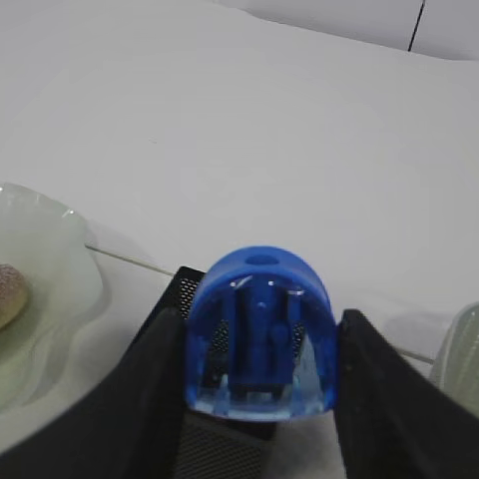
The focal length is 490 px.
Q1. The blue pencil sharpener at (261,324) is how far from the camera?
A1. The blue pencil sharpener at (261,324) sits about 11.1 cm away.

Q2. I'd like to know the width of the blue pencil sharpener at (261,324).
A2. Just about 3.3 cm.

